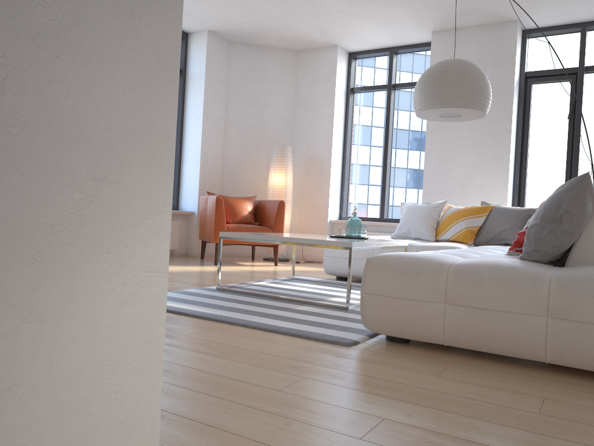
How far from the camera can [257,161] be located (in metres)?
7.30

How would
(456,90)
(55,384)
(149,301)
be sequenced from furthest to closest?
(456,90), (149,301), (55,384)

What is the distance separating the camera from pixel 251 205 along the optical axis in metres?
6.46

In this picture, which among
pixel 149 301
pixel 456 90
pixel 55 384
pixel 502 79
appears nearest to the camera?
pixel 55 384

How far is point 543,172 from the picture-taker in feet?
20.2

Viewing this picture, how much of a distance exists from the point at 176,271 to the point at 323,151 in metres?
3.02

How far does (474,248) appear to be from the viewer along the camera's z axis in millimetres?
3652

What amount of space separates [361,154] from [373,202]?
28.2 inches

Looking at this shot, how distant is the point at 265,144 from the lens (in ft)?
24.0

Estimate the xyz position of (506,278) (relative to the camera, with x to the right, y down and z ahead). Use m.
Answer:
(0.88, 0.23, 2.17)

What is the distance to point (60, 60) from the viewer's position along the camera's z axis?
0.63m

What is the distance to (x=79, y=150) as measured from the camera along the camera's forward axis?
2.16ft

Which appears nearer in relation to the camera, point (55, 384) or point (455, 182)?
point (55, 384)

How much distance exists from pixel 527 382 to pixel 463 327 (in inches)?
14.3

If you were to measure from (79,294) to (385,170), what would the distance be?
659 cm

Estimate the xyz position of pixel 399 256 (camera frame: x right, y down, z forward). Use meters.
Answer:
(0.49, 0.16, 2.45)

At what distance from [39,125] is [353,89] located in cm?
710

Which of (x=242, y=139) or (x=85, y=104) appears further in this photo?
(x=242, y=139)

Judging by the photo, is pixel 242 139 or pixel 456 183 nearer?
pixel 456 183

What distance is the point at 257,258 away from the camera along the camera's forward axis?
7.13 meters

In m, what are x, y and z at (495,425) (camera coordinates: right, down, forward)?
(0.58, 0.59, 1.51)

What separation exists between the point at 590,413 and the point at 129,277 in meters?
1.58

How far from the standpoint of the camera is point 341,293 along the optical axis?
13.2 ft
